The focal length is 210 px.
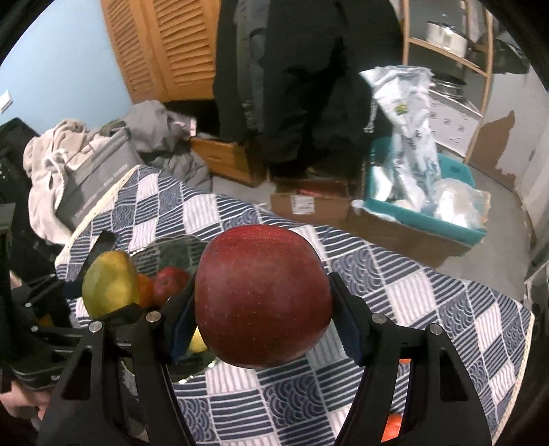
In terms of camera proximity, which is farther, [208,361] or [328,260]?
[328,260]

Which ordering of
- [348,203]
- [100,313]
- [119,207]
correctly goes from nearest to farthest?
[100,313], [119,207], [348,203]

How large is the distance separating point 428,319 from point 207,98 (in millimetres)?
881

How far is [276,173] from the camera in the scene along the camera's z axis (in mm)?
826

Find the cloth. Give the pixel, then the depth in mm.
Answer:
(429, 292), 245 mm

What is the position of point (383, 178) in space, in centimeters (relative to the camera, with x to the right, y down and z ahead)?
(30.1, -11.1, 47.2)

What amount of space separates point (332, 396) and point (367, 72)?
1.795ft

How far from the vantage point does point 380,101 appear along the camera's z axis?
0.326 meters

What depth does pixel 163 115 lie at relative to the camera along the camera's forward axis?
0.709 metres

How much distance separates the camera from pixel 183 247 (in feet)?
1.234

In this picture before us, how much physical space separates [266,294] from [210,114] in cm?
102.7

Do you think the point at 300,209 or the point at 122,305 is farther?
the point at 300,209

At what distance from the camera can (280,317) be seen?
0.069 metres

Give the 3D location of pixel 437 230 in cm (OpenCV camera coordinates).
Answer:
(38.9, 1.8, 36.2)

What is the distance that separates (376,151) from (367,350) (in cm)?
54.6

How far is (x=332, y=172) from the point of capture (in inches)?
29.54

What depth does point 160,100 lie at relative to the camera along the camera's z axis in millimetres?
777

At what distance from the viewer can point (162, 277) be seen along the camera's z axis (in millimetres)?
280
